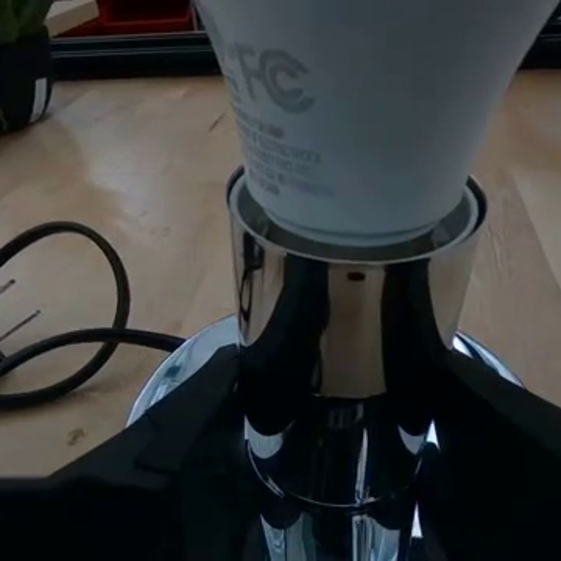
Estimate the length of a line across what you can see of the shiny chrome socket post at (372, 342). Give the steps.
Physical span ≈ 3.6 cm
Edges: (240, 338), (450, 345)
Apparent span = √((450 - 240)² + (345 - 338)²) = 210 px
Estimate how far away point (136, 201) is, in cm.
24.3
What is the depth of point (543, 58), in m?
0.401
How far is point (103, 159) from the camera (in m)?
0.286
